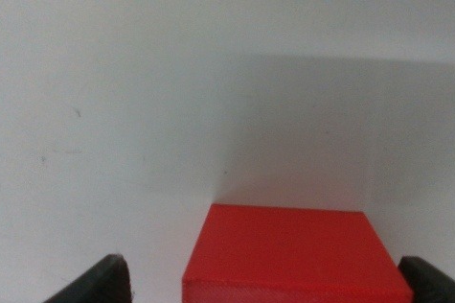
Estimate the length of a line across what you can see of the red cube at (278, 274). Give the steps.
Real span: about 5.2 cm
Endpoints: (184, 274), (400, 274)
Span in pixels = 400 - 184 = 216 px
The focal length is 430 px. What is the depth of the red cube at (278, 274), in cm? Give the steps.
Distance from the camera = focal length * real span / span in pixels = 430 * 5.2 / 216 = 10.4 cm
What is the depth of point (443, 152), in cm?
13.7
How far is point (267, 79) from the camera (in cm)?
13.5
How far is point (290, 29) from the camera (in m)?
0.13
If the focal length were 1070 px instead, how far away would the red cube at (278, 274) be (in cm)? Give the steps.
Distance from the camera = focal length * real span / span in pixels = 1070 * 5.2 / 216 = 25.8 cm
